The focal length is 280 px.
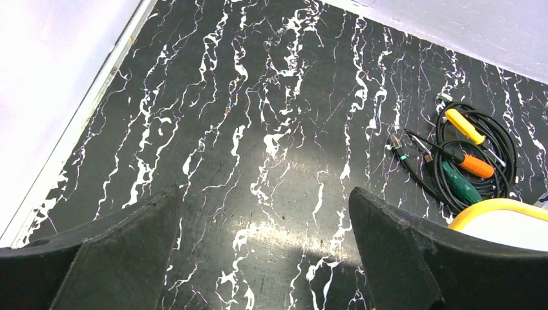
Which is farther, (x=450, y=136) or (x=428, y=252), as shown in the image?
(x=450, y=136)

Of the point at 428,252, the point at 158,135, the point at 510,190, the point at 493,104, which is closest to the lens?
the point at 428,252

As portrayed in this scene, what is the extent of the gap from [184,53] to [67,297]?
45.0 cm

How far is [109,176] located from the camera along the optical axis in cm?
36.6

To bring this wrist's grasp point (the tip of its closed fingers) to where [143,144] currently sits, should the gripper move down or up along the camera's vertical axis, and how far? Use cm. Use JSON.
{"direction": "up", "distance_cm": 3.6}

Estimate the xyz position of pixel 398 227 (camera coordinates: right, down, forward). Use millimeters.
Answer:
(43, 23, 93)

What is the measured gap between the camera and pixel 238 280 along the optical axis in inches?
13.93

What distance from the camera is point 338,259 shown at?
390mm

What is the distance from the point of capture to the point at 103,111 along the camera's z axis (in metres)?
0.40

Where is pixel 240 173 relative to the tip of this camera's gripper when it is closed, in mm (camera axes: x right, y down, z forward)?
(-38, 5, 255)

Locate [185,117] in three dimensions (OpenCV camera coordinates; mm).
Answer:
(-124, -60, 417)

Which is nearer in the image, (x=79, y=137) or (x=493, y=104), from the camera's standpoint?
(x=79, y=137)

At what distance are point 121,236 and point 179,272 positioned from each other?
288 millimetres

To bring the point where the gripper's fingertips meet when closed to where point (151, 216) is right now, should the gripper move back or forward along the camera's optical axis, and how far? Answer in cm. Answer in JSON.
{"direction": "back", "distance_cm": 3.9}

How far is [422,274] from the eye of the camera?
0.257 ft

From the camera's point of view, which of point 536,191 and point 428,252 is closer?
point 428,252

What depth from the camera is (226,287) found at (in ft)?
1.14

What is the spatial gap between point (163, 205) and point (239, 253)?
0.26 metres

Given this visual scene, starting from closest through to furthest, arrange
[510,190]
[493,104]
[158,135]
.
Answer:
[158,135], [510,190], [493,104]

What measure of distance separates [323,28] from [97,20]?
0.39 meters

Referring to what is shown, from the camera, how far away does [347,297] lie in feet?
1.23

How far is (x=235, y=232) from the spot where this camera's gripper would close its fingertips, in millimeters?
243

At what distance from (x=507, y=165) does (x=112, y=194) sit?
2.161 ft

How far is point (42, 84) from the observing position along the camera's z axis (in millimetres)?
348

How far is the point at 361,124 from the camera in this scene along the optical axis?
0.48m

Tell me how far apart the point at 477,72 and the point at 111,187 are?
72.6cm

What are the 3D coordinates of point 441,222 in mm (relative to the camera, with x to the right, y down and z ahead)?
(277, 104, 445)
